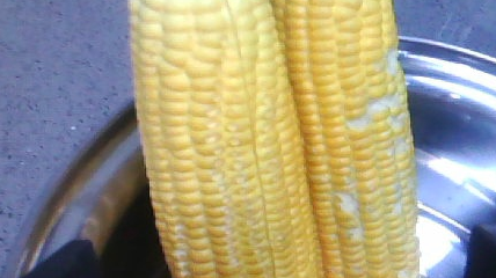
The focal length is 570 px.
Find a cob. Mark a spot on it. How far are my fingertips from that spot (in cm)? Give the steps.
Where the fingertips would meet: at (283, 270), depth ≈ 12.0 cm
Cob: at (220, 136), depth ≈ 15.5 cm
Forward = object depth - fingertip depth = 15.5 - 12.0 = 3.5 cm
Right of the fingertips ≈ -1.7 cm
Down from the fingertips ≈ -2.8 cm
Distance = √(forward² + right² + down²) = √(3.5² + (-1.7)² + (-2.8)²) = 4.8 cm
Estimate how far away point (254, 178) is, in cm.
16.3
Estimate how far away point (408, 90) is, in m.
0.238
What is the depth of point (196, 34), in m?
0.143
